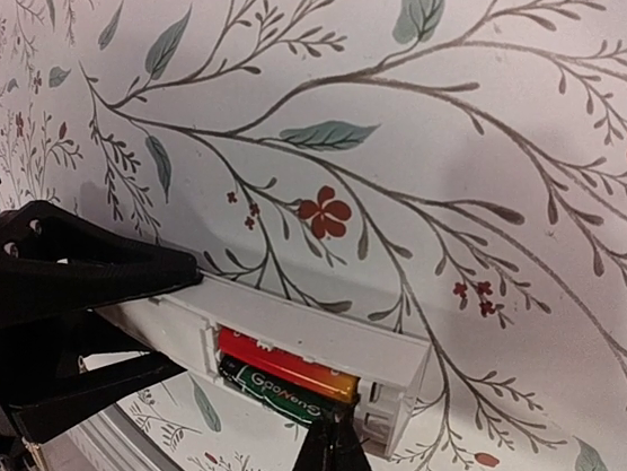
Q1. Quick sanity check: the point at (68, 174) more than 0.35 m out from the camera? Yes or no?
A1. No.

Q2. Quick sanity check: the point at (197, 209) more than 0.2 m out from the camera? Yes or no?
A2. No.

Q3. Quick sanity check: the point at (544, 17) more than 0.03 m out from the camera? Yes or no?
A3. Yes.

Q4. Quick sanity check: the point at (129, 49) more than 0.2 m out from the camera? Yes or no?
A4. No.

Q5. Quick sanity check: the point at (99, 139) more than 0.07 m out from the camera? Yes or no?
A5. Yes.

